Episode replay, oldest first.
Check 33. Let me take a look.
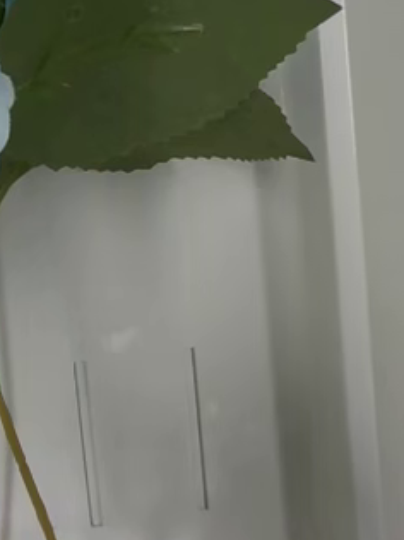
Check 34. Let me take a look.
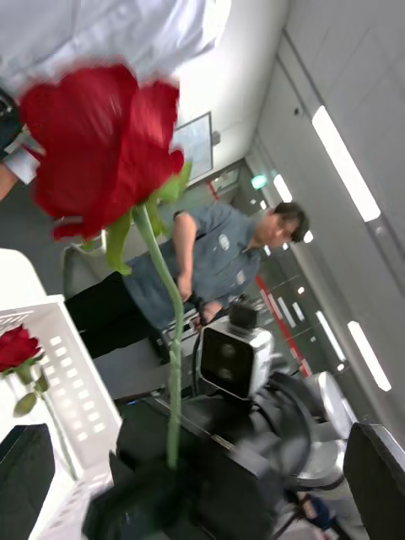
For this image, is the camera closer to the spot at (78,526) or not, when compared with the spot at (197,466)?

nope

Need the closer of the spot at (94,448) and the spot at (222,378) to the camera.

the spot at (222,378)

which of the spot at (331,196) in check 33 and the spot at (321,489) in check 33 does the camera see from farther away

the spot at (321,489) in check 33

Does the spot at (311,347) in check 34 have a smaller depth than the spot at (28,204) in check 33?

nope

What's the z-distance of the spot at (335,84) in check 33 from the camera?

26.1 cm

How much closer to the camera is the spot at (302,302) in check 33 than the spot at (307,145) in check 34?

345.5 cm

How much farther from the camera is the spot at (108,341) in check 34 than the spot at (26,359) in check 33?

122.7 cm

